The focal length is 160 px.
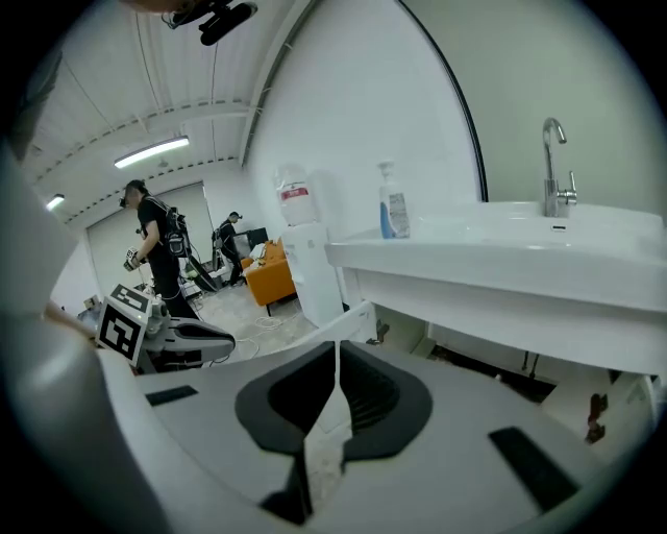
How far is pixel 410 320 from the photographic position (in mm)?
551

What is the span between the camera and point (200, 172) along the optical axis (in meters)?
2.726

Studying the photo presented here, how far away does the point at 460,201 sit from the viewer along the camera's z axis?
1.575 ft

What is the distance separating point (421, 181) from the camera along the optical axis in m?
0.574

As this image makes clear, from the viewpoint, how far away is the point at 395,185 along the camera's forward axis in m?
0.285

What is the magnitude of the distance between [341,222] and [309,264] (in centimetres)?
38.6

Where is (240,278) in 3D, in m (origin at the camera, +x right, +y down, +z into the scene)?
(-2.312, 0.308, 3.469)

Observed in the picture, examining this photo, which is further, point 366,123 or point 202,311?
point 202,311

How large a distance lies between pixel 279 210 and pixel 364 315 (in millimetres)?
2142

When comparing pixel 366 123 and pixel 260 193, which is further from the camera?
pixel 260 193

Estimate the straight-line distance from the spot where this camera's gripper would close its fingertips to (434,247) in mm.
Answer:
155

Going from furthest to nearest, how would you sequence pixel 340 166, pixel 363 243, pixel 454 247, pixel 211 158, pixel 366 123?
pixel 211 158, pixel 340 166, pixel 366 123, pixel 363 243, pixel 454 247

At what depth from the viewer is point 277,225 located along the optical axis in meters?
2.373

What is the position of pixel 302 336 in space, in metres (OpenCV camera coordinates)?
(-0.281, 0.591, 1.254)

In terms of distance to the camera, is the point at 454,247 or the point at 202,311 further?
the point at 202,311

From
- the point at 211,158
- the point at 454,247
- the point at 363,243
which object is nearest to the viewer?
the point at 454,247

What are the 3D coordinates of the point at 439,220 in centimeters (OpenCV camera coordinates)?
(41.6, -18.5, 56.1)

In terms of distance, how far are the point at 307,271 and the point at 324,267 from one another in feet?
0.486

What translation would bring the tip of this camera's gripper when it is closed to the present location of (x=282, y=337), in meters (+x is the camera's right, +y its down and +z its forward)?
(-0.464, 0.578, 1.187)

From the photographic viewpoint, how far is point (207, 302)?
2.636m

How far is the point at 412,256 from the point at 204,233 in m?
4.421

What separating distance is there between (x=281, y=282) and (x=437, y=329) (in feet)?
5.044

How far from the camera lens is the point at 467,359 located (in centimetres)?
63.0

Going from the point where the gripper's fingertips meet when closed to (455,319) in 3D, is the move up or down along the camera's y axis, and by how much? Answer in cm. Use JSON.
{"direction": "down", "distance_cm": 2.6}

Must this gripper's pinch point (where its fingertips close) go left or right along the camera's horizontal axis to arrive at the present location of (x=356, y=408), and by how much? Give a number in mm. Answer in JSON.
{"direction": "right", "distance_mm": 19}

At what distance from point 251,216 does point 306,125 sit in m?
3.073

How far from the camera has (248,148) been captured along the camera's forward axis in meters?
2.619
